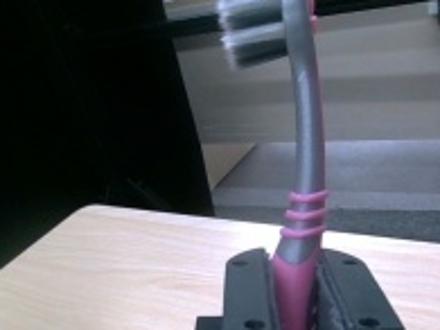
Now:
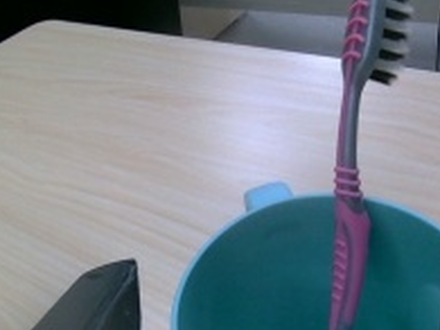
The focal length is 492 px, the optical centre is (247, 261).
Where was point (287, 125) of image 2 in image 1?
hidden
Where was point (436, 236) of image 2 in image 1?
out of view
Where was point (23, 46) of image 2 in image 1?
[70, 234]
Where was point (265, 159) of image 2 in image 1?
out of view
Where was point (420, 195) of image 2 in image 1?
out of view
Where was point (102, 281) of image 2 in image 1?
on the gripper
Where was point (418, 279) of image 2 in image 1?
out of view
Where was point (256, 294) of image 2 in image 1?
out of view
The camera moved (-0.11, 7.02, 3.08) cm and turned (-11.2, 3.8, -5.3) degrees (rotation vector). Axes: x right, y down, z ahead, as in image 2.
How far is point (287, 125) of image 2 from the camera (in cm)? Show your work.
Match in image 1: hidden, so can't triangulate
Depth by eye: about 37.3 cm
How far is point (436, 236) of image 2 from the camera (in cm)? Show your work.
Match in image 1: out of view, so can't triangulate
Depth by eye: about 14.6 cm
